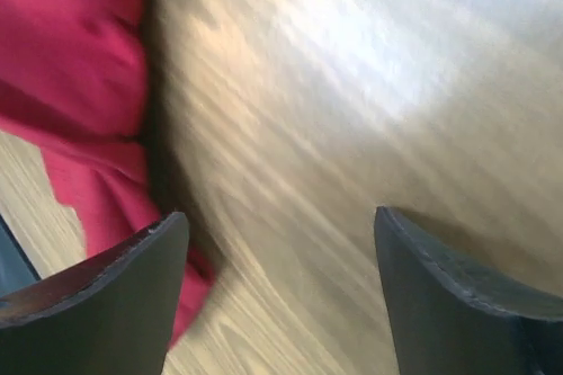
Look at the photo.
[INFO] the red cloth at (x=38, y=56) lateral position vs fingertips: left 0.096m
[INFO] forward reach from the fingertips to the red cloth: 0.063m
